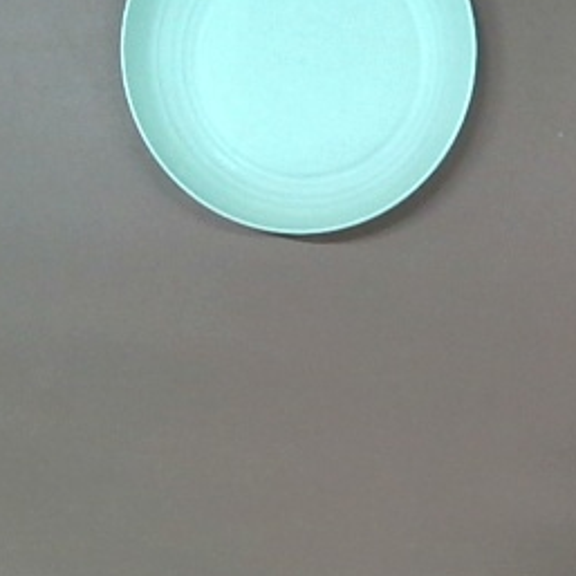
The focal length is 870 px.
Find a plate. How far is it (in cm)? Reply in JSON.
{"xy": [299, 23], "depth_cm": 56.8}
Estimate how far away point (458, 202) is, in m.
0.582
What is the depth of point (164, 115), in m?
0.571
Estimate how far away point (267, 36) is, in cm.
57.0
